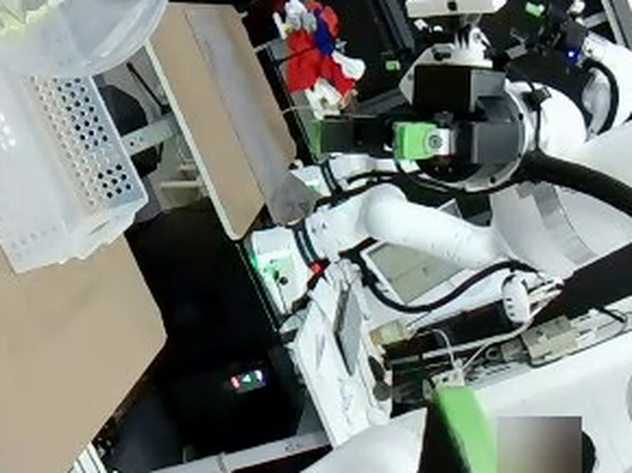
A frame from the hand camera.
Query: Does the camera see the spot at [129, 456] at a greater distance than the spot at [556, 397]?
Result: No
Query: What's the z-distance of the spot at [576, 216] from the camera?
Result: 0.61 m
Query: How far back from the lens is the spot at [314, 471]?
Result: 0.82 m
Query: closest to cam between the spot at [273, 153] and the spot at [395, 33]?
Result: The spot at [273, 153]
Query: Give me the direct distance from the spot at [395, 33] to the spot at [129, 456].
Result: 3.10 m
